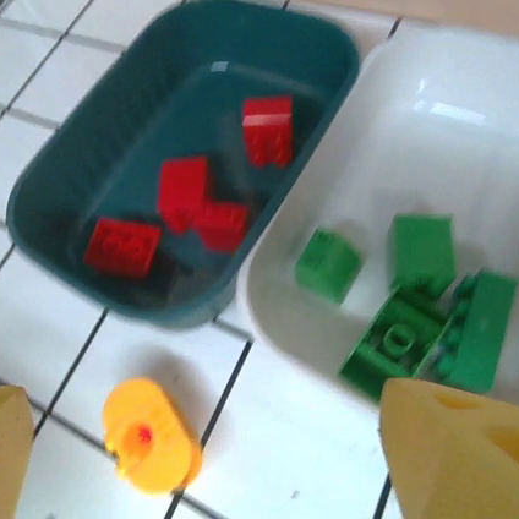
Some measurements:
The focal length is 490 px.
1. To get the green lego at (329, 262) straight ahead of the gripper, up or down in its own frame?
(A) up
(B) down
(B) down
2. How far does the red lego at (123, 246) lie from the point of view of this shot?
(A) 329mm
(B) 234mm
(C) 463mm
(A) 329mm
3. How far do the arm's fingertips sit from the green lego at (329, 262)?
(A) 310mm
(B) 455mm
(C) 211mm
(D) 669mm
(C) 211mm
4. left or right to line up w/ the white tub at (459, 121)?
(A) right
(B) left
(A) right
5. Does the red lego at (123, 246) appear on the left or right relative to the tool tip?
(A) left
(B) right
(A) left
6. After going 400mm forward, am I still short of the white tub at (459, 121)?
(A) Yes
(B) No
(B) No
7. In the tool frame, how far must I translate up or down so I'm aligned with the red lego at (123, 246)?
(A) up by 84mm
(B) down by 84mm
(B) down by 84mm
